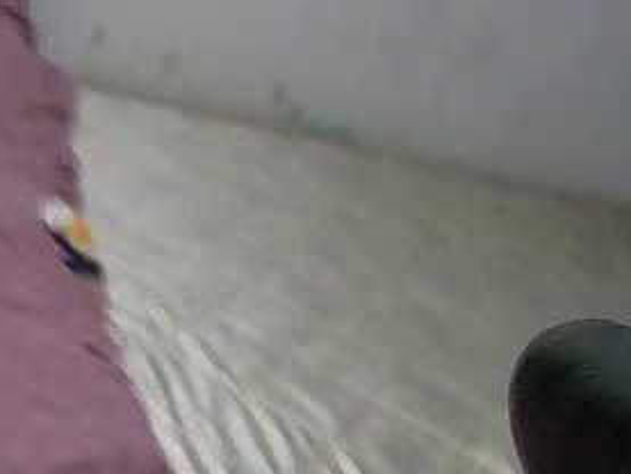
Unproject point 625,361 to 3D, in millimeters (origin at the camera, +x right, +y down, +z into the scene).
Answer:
(30, 12, 96)

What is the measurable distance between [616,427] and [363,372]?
828 mm

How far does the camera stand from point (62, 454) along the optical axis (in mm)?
596

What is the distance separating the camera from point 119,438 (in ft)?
2.08

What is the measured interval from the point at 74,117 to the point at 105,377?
0.63 metres

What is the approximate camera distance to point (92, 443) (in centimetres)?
61.8

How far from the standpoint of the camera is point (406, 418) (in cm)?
86.4

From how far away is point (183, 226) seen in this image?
1.05m

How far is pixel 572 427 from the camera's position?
0.316ft

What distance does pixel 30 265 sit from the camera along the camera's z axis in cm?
81.0

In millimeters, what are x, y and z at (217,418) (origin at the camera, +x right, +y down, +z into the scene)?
(-81, 149, 751)

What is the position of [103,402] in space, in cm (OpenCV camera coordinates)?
(-15.7, 12.3, 66.9)

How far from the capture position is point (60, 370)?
0.69 m

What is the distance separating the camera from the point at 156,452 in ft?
2.09
